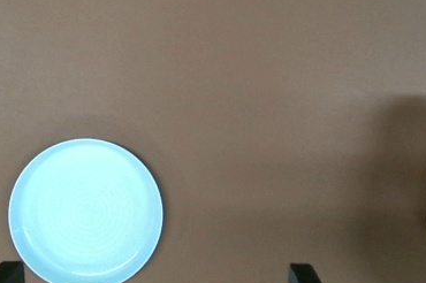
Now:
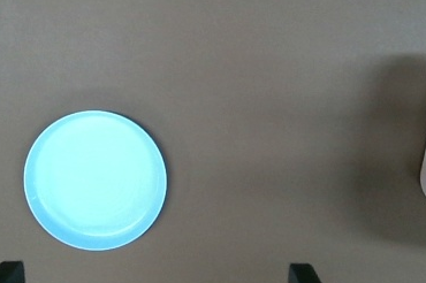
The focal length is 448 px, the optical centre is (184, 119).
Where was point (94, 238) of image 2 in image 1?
[81, 278]
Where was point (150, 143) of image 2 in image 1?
[146, 176]
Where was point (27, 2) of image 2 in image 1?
[26, 24]
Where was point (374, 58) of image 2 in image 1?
[381, 97]
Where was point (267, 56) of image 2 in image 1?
[272, 91]
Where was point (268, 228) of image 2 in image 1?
[269, 273]
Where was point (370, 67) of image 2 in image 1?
[377, 106]
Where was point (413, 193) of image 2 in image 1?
[422, 241]
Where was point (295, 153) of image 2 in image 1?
[299, 193]
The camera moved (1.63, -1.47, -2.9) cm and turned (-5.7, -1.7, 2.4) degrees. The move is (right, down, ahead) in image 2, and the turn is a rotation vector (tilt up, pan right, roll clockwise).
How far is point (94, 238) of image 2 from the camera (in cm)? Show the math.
Same point in image 1: (81, 278)
Lens distortion: small
Without the rotation = (81, 278) rotated by (5.7, 1.7, -2.4) degrees = (103, 232)
Parallax in x = 103 - 94 = 9 px, too small to triangulate
Depth by eye ~ 59.7 cm
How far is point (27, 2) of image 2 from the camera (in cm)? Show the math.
Same point in image 1: (26, 24)
Lens distortion: small
Without the rotation = (26, 24) rotated by (5.7, 1.7, -2.4) degrees = (32, -16)
Parallax in y = -16 - 2 = -18 px
Pixels from centre = -16 - 119 = -135 px
Depth = (focal length * move down - pixels from centre * move ahead) / parallax = (448 * (-1.47) - (-135) * (-2.9)) / (-18) = (-658.56 - 391.5) / (-18) = -1050.06 / (-18) = 58.3 cm
